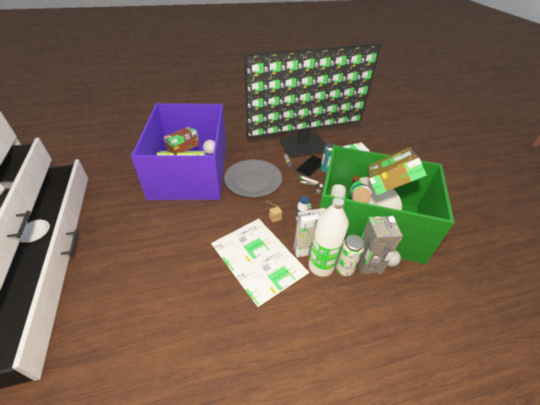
sensor-to-box at (181, 140) distance ... 130.1cm
distance the box at (181, 140) to the phone at (310, 166) ... 58.8cm
point (373, 85) distance from viewpoint ... 210.8cm
which farther the bottle at (328, 239) or the phone at (310, 166) ... the phone
farther from camera (point (152, 188) vs point (114, 356)) ... point (152, 188)
point (375, 79) camera distance ... 218.0cm
farther item, point (319, 387) vs point (303, 200) ... point (303, 200)
